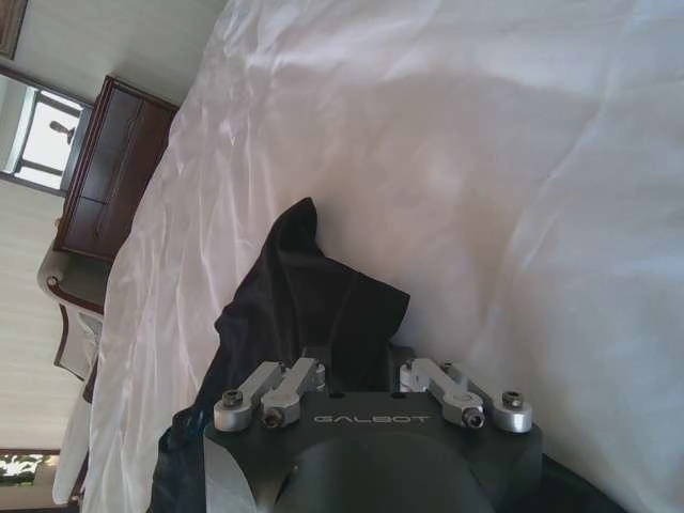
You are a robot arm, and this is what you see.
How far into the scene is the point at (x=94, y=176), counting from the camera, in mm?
Roughly 2575 millimeters from the viewpoint.
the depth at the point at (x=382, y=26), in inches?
The camera is 12.6 inches from the point at (x=382, y=26).
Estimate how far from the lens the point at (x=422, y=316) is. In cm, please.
21.7 centimeters.
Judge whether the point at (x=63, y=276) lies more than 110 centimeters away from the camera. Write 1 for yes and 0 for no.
1
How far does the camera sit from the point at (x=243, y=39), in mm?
Around 784 millimeters.
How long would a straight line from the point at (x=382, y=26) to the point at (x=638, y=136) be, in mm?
About 228 millimeters apart.
